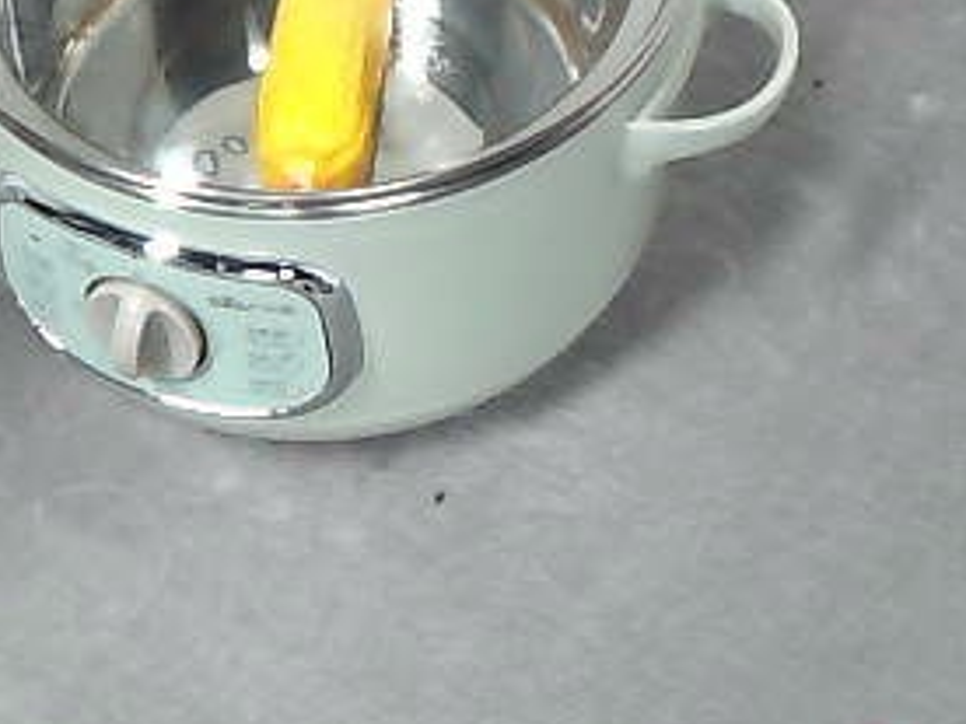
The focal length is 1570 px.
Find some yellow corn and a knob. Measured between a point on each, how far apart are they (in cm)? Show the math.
Yellow corn: at (323, 78), depth ≈ 50.2 cm
Knob: at (152, 334), depth ≈ 48.3 cm
Difference across the image ≈ 9.9 cm
Depth difference = 50.2 − 48.3 = 1.9 cm
Distance = √(difference across the image² + depth difference²) = √(9.9² + 1.9²) = 10.1 cm
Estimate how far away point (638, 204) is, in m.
0.504
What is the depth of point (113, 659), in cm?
52.0
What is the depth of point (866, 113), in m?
0.613
